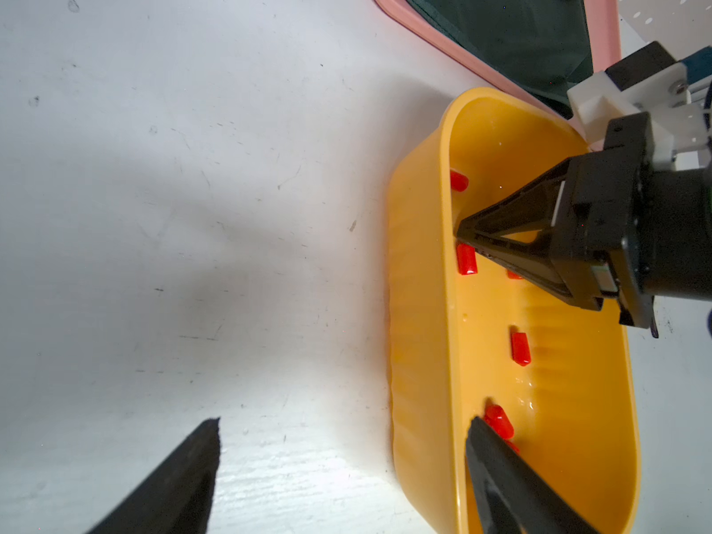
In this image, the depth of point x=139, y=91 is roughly 14.0 centimetres.
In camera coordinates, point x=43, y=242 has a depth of 11.7 centimetres.
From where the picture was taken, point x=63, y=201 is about 12.2 centimetres away.
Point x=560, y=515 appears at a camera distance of 6.3 centimetres.
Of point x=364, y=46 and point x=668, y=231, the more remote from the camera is point x=364, y=46.
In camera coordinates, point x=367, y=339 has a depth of 18.6 centimetres.
